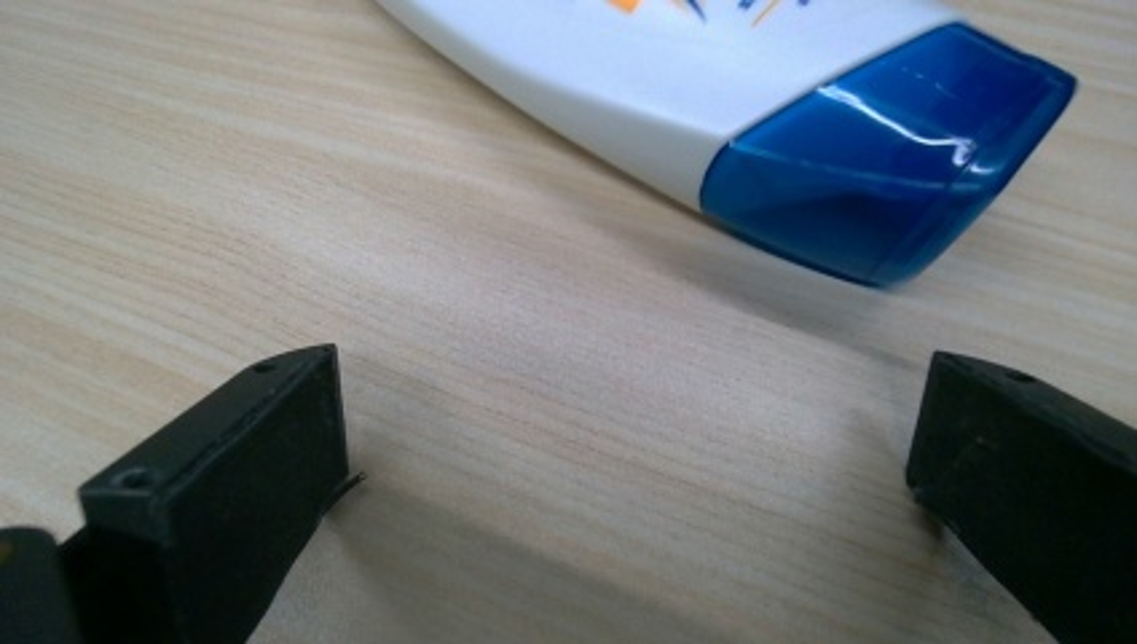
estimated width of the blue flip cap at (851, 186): 3.2 cm
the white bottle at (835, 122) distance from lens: 8.9 cm
